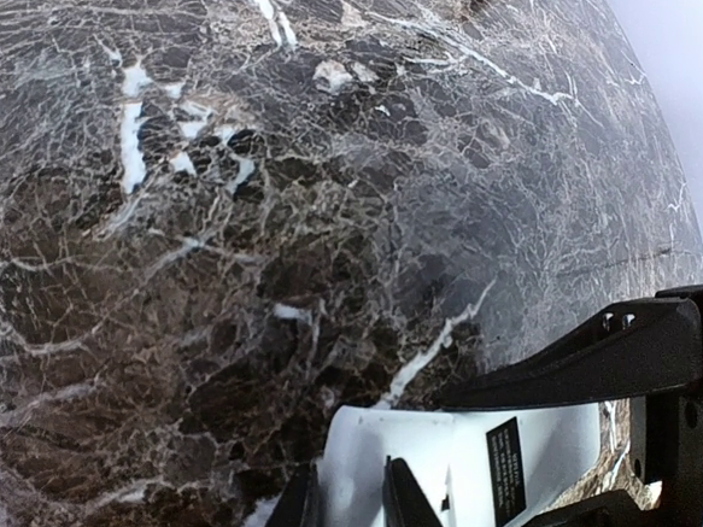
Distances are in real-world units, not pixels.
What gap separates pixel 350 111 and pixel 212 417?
4.11 inches

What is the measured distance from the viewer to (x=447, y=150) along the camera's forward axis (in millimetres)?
158

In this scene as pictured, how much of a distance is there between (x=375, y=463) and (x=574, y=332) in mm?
86

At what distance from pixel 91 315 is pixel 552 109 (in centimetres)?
25.9

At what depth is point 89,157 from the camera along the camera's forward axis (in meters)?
0.087

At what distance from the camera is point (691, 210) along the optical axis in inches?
17.83

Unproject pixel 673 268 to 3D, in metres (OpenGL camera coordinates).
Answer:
(0.321, -0.006, -0.326)

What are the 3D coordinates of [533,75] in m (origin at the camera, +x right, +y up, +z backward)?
(0.114, 0.116, -0.222)

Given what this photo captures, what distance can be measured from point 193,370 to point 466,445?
0.261 ft

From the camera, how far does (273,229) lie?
111 millimetres

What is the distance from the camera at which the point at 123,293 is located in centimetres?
8.7

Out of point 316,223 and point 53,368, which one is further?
point 316,223

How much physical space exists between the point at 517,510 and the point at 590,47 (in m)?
0.402

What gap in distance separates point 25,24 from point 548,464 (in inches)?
8.87

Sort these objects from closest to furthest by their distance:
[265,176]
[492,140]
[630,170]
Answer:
[265,176] < [492,140] < [630,170]

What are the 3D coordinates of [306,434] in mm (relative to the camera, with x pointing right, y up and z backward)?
(-12, -46, -105)

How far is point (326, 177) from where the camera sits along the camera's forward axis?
124mm

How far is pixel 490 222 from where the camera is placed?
0.535 feet

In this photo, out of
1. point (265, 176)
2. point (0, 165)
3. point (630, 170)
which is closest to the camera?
point (0, 165)

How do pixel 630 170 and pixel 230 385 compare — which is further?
pixel 630 170

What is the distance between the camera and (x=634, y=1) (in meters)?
0.458

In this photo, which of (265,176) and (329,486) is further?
(265,176)

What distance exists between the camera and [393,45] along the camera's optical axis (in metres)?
0.155
